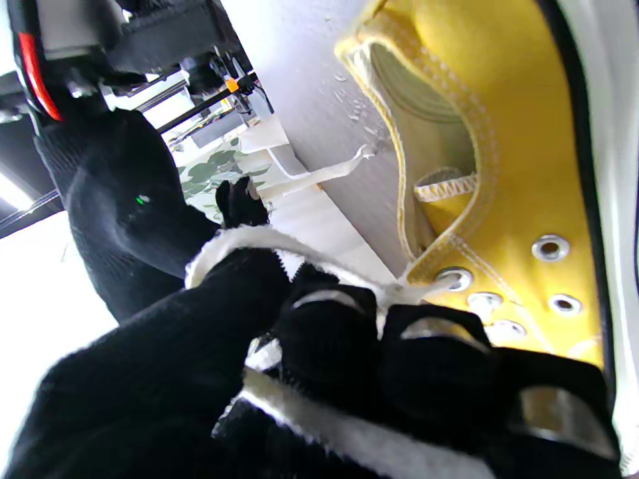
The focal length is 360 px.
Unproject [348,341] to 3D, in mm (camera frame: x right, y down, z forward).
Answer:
(6, 20, 71)

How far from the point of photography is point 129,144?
15.5cm

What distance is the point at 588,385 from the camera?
0.215 ft

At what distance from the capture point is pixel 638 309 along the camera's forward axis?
0.111 meters

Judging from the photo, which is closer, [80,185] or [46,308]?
[80,185]

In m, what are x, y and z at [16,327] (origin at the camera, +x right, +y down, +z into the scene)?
(-0.528, 0.154, 0.636)

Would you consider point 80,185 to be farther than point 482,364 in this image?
Yes

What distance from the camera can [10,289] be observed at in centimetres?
71.6

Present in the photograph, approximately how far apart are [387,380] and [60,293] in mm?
762

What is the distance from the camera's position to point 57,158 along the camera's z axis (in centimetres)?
15.1

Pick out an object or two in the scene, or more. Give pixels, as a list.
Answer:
- yellow shoe (516, 167)
- shoelace (237, 241)

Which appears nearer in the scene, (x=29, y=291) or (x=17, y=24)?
(x=17, y=24)

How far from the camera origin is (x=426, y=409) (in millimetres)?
63

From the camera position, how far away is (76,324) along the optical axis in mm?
591

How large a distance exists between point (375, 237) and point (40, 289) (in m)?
0.631

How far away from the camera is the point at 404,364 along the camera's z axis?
0.219ft

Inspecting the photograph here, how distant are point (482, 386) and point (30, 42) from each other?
0.583ft

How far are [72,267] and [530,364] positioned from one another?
806 millimetres
